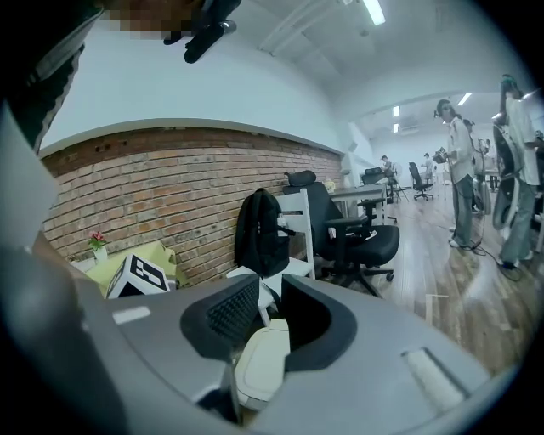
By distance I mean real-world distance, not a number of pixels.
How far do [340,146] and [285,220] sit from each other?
2120 millimetres

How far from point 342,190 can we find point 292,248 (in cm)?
87.4

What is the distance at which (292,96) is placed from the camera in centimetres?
121.3

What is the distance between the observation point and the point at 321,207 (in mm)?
1038

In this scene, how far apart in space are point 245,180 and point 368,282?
1182 mm

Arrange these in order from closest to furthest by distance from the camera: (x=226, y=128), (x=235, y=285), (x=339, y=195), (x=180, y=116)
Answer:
(x=235, y=285) → (x=180, y=116) → (x=226, y=128) → (x=339, y=195)

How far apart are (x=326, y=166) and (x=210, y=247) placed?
1.931 m

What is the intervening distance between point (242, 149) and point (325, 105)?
206.5 cm

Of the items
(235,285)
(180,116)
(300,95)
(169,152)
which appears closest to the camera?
(235,285)

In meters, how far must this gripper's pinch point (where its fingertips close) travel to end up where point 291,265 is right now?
0.674

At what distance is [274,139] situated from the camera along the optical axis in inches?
46.02

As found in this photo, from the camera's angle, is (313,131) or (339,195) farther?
(313,131)

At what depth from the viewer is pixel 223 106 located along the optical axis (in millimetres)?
706

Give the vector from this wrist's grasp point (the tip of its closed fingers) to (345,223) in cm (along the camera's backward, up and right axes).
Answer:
(-46.7, 0.4, 36.1)

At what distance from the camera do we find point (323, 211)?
1.024 meters

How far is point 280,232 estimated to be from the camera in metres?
0.706

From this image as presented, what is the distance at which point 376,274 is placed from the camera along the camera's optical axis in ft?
2.620

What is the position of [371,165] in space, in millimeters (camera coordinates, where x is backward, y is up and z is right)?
(-3956, 1796, 3726)

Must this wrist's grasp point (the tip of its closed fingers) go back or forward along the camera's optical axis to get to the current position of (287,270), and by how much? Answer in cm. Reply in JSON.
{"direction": "forward", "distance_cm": 57.3}

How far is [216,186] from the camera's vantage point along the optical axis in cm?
81.6

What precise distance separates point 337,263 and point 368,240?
0.272 m

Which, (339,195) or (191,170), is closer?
(191,170)

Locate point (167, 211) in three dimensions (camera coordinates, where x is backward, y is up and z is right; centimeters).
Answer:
(-61.7, 0.6, -60.8)

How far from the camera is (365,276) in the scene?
0.775 meters

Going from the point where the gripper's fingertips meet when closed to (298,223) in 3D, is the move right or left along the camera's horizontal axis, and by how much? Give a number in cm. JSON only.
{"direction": "right", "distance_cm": 15.5}

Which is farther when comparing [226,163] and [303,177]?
[303,177]

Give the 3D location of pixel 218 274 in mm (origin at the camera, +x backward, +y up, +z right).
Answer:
(-792, -425, -368)
